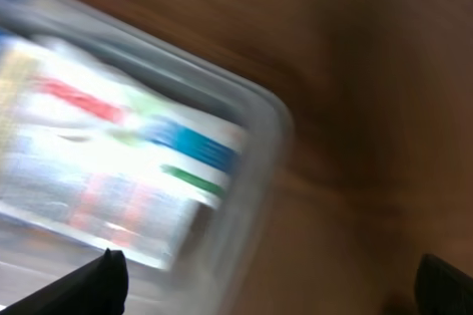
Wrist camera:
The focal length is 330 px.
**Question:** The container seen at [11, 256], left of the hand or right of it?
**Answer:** left

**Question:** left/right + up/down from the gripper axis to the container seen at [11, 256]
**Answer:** 6.8 in to the left, 3.0 in down

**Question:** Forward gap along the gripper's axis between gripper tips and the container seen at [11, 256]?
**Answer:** ~3.7 in

